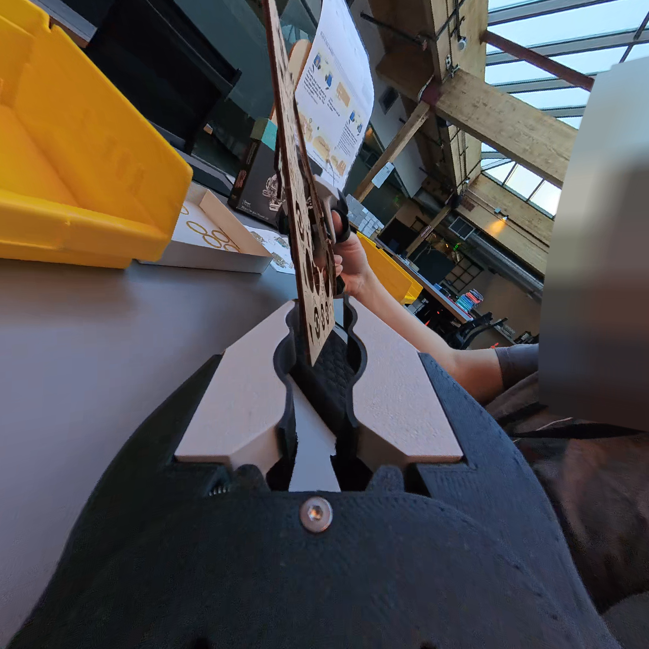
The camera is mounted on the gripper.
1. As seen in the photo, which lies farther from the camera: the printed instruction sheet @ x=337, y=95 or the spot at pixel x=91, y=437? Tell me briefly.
The farther one is the printed instruction sheet @ x=337, y=95.
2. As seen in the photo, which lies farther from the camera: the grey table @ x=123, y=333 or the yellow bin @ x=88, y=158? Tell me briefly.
The farther one is the yellow bin.
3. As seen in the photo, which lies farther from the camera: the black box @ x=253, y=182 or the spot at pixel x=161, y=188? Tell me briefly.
The farther one is the black box @ x=253, y=182.
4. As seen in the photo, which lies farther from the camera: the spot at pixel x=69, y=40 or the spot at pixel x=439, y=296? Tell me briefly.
The farther one is the spot at pixel x=439, y=296.
